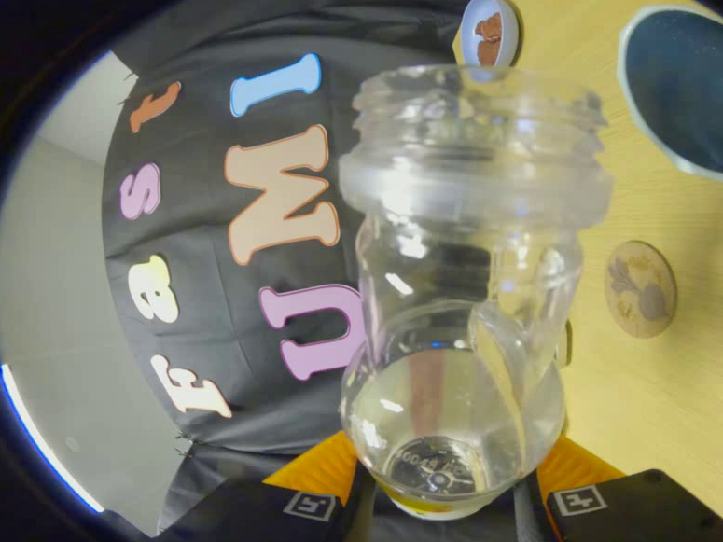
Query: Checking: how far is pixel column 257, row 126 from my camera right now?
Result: The camera is 74.9 centimetres from pixel column 257, row 126.
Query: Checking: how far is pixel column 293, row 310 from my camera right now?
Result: The camera is 80.6 centimetres from pixel column 293, row 310.
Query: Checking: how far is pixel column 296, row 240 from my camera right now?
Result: The camera is 77.5 centimetres from pixel column 296, row 240.
